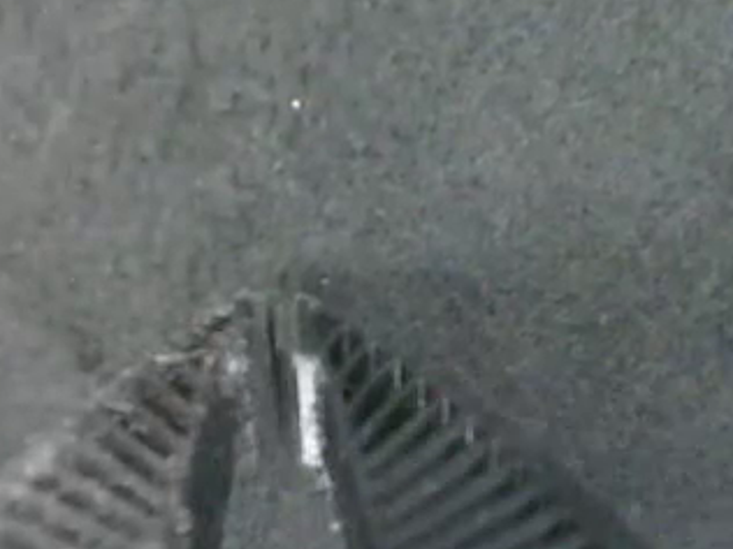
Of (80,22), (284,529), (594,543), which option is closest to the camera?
(594,543)

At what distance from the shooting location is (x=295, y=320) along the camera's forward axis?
0.396 feet

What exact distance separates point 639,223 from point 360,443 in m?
0.045

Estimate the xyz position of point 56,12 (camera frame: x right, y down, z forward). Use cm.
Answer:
(-3.4, -2.9, 11.3)

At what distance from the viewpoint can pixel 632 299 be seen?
0.414ft

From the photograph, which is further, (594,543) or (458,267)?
(458,267)

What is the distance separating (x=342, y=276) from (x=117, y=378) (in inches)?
1.15

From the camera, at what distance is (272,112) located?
4.62 inches

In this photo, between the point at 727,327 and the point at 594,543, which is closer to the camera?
the point at 594,543

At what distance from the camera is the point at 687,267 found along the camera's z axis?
125 millimetres

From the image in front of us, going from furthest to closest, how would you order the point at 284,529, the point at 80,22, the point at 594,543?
the point at 284,529
the point at 80,22
the point at 594,543

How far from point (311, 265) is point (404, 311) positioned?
0.49 inches

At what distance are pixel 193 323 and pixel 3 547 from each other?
0.132 feet

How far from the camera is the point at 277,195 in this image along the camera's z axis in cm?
12.0

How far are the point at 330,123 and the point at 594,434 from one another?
5.0 centimetres

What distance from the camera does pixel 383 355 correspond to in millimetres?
112

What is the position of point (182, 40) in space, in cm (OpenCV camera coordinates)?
(-2.0, -2.6, 11.5)

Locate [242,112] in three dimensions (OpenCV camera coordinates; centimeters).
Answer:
(-1.4, -1.8, 11.7)

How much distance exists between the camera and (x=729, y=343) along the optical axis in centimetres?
12.8

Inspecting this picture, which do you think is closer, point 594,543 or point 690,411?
point 594,543

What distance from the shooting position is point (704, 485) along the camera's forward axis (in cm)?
13.4

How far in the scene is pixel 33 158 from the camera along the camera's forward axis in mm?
118

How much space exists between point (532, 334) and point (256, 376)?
1.31 inches
